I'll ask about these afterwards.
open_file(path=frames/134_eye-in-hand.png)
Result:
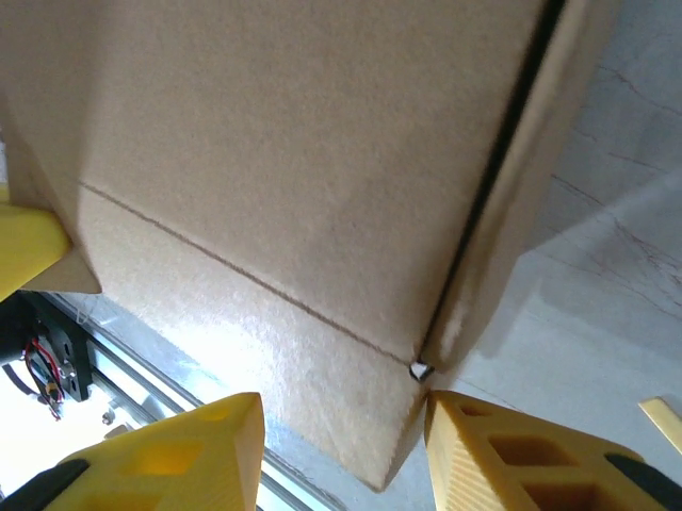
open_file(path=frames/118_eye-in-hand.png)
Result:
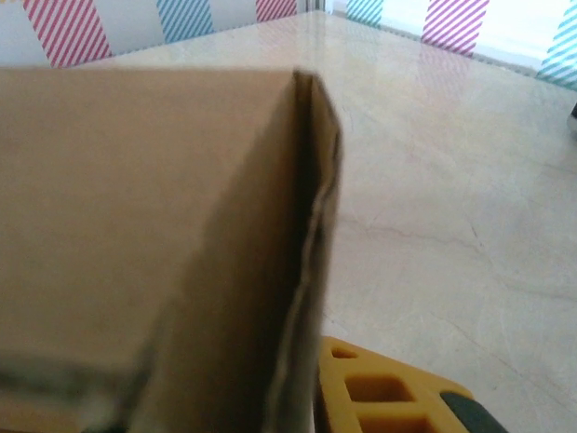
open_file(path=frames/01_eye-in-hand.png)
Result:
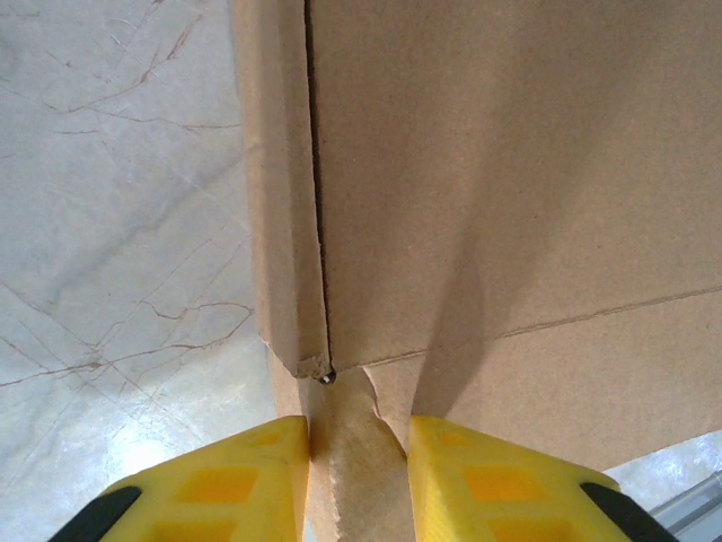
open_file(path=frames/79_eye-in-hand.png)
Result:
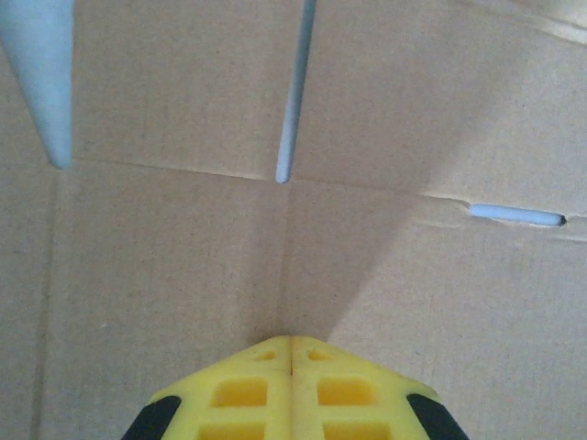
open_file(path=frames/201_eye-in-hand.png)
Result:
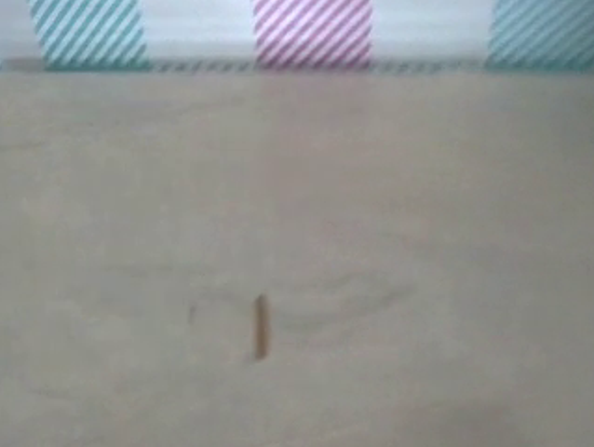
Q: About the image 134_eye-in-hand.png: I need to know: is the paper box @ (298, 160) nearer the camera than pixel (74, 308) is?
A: yes
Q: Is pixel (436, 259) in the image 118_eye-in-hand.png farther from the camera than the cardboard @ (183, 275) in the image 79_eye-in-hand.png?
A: yes
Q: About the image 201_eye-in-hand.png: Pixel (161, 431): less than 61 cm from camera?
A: yes
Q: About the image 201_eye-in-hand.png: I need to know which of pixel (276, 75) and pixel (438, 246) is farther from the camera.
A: pixel (276, 75)
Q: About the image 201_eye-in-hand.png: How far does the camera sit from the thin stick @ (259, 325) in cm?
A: approximately 33.5 cm
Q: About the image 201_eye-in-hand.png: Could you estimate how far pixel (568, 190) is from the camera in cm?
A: approximately 40.8 cm
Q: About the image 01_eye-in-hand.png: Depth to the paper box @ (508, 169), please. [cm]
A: approximately 8.8 cm
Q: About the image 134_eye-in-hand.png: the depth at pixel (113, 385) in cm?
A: approximately 31.0 cm
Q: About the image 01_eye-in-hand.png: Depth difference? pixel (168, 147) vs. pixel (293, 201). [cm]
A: approximately 3.5 cm
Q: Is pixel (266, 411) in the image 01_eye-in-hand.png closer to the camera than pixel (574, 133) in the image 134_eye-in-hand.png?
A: no
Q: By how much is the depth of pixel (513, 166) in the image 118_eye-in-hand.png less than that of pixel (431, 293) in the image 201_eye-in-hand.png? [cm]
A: 6.0 cm
